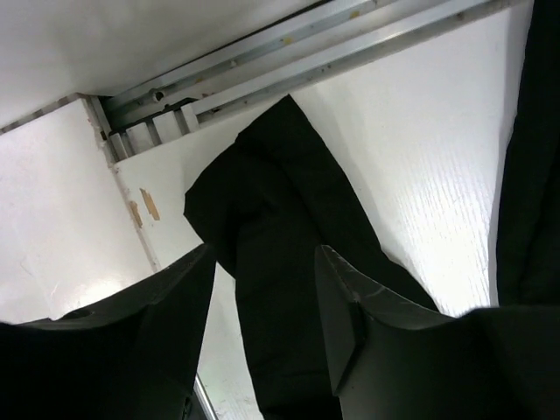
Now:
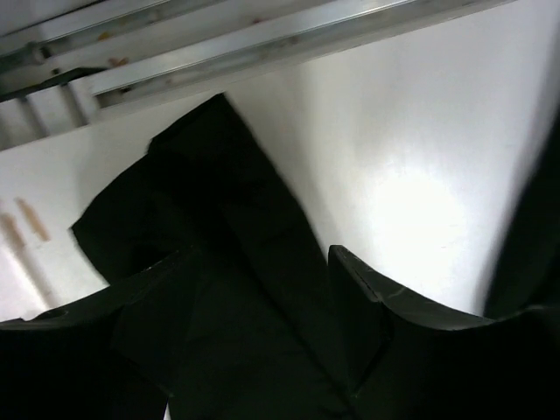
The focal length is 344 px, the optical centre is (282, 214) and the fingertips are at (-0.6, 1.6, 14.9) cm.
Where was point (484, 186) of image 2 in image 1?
[478, 148]
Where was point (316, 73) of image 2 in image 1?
[349, 81]
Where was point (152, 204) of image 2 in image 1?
[239, 176]
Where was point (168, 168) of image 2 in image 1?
[250, 151]
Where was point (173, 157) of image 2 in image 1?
[253, 144]
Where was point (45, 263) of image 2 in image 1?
[154, 237]
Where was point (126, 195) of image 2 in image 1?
[221, 172]
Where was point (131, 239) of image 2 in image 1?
[224, 203]
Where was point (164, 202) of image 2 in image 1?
[248, 174]
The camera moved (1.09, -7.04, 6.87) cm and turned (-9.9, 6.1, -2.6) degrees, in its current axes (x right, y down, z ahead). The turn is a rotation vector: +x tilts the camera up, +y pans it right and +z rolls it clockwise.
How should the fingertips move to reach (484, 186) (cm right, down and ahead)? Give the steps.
Same point in image 1: (478, 148)
Lens distortion: small
With the camera's turn undone = (478, 148) rotated by (9.9, -6.1, 2.6) degrees = (444, 97)
Disparity in y = 97 − 186 = -89 px
Pixels from centre = 97 − 214 = -117 px
Depth = (focal length × move down − pixels from centre × move ahead) / disparity = (344 × (-7.04) − (-117) × 6.87) / (-89) = (-2421.76 − (-803.79)) / (-89) = -1617.97 / (-89) = 18.2 cm
Right of the camera = (x − centre x) × depth / focal length = (484 − 282) × 18.2 / 344 = 10.7 cm
Down from the camera = (y − centre y) × depth / focal length = (186 − 214) × 18.2 / 344 = -1.5 cm
From the fingertips = (right, down, depth) − fingertips = (10.7, -1.5, 18.2) − (-0.6, 1.6, 14.9) = (11.3, -3.1, 3.3) cm
Would the fingertips close on that exact spot? no
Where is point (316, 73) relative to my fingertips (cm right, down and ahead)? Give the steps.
Same point in image 1: (349, 81)
Lens distortion: small
With the camera's turn undone = (349, 81) rotated by (9.9, -6.1, 2.6) degrees = (323, 13)
Disparity in y = 13 − 73 = -60 px
Pixels from centre = 13 − 214 = -201 px
Depth = (focal length × move down − pixels from centre × move ahead) / disparity = (344 × (-7.04) − (-201) × 6.87) / (-60) = (-2421.76 − (-1380.87)) / (-60) = -1040.89 / (-60) = 17.3 cm
Right of the camera = (x − centre x) × depth / focal length = (316 − 282) × 17.3 / 344 = 1.7 cm
Down from the camera = (y − centre y) × depth / focal length = (73 − 214) × 17.3 / 344 = -7.1 cm
From the fingertips = (right, down, depth) − fingertips = (1.7, -7.1, 17.3) − (-0.6, 1.6, 14.9) = (2.3, -8.7, 2.4) cm
Would the fingertips close on that exact spot? no
